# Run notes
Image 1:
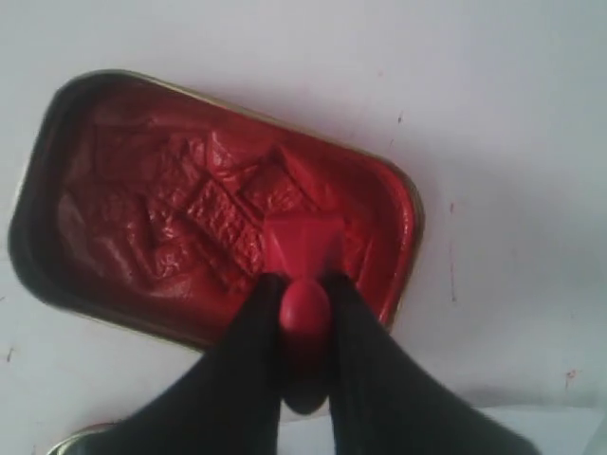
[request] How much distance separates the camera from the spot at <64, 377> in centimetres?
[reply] About 18.0cm
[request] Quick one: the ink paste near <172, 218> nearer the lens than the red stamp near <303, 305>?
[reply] No
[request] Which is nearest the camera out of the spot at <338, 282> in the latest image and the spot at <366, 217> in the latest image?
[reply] The spot at <338, 282> in the latest image
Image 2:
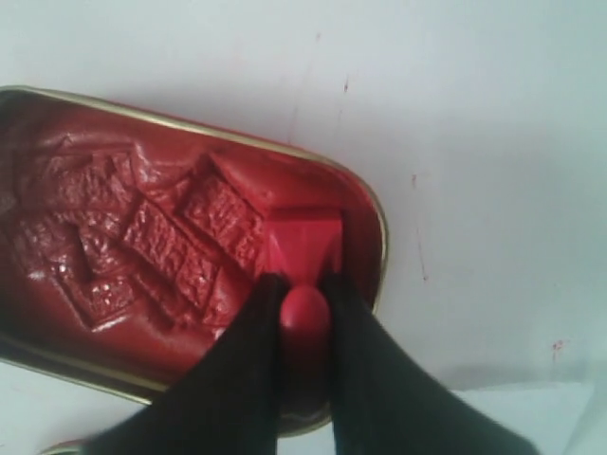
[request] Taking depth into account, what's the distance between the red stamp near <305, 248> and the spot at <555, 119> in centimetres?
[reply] About 11.0cm
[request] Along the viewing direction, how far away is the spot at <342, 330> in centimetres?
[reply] About 9.7cm
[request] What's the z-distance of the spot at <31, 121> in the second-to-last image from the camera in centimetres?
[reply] About 18.1cm
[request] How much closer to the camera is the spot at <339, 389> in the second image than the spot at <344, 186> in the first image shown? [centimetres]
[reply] 6.7cm
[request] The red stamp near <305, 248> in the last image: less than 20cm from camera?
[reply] Yes
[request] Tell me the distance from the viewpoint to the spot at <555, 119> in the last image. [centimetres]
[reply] About 16.4cm
